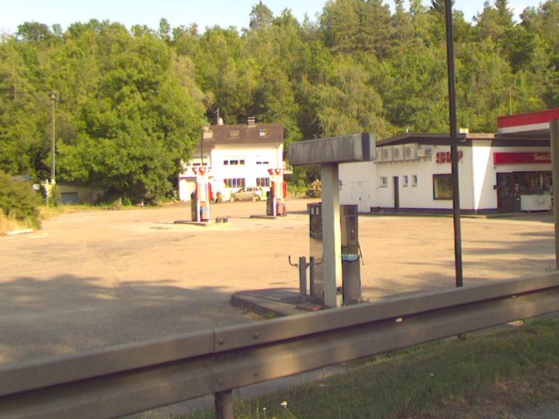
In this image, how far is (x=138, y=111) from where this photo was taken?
68.0m

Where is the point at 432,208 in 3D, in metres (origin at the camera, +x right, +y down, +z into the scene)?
(8.96, -0.05, 40.97)

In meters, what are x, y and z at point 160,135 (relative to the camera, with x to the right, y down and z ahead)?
(-11.73, -7.06, 68.96)

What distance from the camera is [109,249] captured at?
2268cm

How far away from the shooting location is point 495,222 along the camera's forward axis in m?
31.4

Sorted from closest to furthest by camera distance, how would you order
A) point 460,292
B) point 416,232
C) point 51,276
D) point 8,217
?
point 460,292
point 51,276
point 416,232
point 8,217

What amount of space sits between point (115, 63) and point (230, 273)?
57440 millimetres

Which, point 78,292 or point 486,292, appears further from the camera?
point 78,292

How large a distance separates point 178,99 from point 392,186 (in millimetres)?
31778

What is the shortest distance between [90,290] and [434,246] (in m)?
11.3

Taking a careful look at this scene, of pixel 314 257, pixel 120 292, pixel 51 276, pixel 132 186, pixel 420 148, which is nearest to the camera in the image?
pixel 314 257

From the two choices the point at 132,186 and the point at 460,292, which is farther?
the point at 132,186

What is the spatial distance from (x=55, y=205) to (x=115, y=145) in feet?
26.6

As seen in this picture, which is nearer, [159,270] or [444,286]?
[444,286]

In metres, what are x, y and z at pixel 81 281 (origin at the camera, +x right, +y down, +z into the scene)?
(-4.21, 1.46, 15.05)

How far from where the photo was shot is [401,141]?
43103mm

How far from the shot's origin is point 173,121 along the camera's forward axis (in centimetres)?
6902

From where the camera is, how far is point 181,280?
14842 millimetres

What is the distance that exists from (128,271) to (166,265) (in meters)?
1.26

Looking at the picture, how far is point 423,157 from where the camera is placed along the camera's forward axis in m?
41.5

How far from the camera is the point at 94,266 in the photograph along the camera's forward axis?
17.5 meters

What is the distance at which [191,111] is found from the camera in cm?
7011

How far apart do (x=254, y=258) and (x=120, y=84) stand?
53.7 metres
